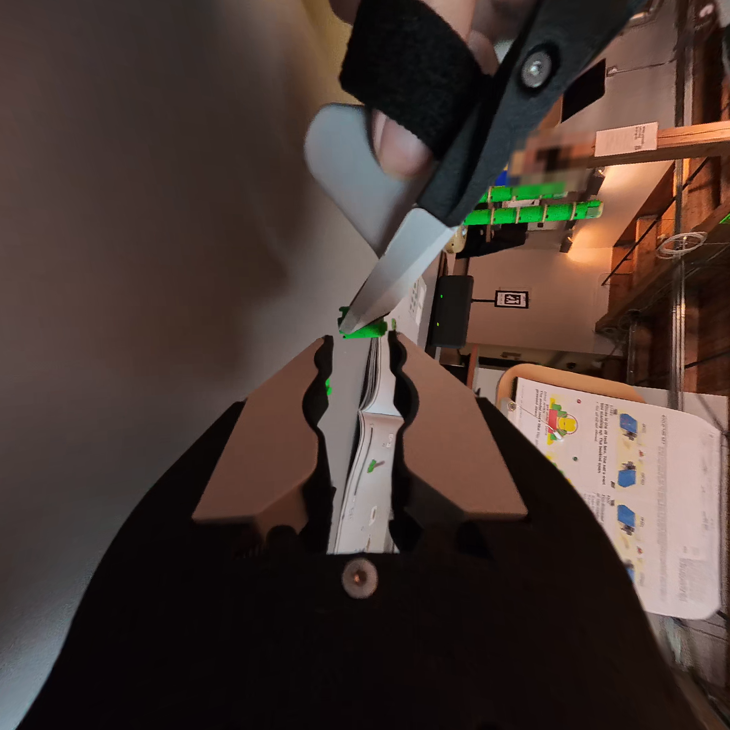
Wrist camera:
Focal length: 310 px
Input: What depth does the camera see the surface at column 452, row 398 at, in inches? No need to be exact. Write numbers in words.
Output: four inches
Input: How far into the scene is the surface at column 367, row 477, counting from the camera, in inches? No need to be exact. Write numbers in words.
Output: twelve inches
Input: I need the actual distance from the surface at column 452, row 398 to the surface at column 367, row 477, not the on-screen one. I need it in inches. No need to be exact. Write numbers in words.
Output: nine inches
